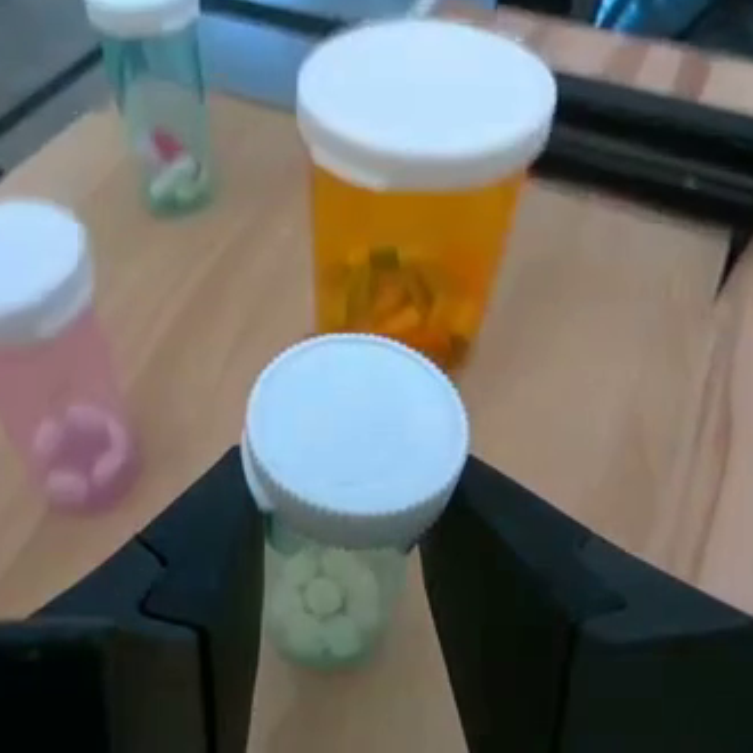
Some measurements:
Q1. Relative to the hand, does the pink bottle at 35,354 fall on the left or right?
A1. Left

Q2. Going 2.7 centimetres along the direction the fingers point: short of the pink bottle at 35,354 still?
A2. No

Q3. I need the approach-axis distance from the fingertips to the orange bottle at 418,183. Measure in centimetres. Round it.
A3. About 3 centimetres

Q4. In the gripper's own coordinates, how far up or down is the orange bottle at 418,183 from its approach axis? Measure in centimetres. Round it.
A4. Up 4 centimetres

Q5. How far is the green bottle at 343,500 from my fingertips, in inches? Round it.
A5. About 1 inch

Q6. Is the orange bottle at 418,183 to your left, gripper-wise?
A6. No

